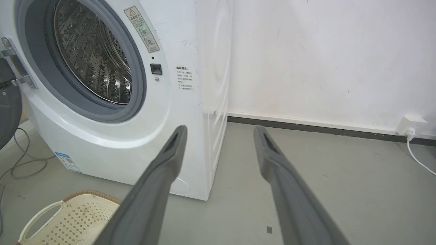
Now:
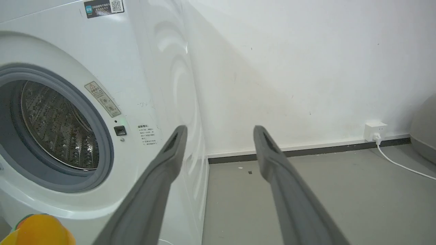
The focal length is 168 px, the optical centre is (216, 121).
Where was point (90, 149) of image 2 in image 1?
[117, 85]
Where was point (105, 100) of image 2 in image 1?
[144, 32]
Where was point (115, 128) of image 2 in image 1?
[151, 65]
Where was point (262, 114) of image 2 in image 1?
[296, 81]
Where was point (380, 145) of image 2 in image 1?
[411, 142]
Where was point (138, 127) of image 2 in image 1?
[176, 68]
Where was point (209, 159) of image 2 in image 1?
[228, 117]
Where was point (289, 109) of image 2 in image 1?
[327, 82]
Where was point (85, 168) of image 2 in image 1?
[114, 102]
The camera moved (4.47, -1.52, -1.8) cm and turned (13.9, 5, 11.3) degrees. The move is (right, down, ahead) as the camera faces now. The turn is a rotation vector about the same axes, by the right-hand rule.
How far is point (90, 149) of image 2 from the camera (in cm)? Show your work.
In image 1: (117, 85)
Lens distortion: small
With the camera's turn undone = (117, 85) rotated by (-13.9, -5, -11.3) degrees = (96, 148)
Shift in x = 96 - 90 = 6 px, too small to triangulate
Depth by eye ≈ 73.5 cm
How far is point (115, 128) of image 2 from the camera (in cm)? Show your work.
In image 1: (151, 65)
Lens distortion: small
With the camera's turn undone = (151, 65) rotated by (-13.9, -5, -11.3) degrees = (131, 121)
Shift in x = 131 - 115 = 16 px
Pixels from centre = 131 - 216 = -85 px
Depth = (focal length × move right - pixels from centre × move ahead) / shift = (168 × 4.47 - (-85) × (-1.8)) / 16 = (750.96 - 153) / 16 = 597.96 / 16 = 37.4 cm
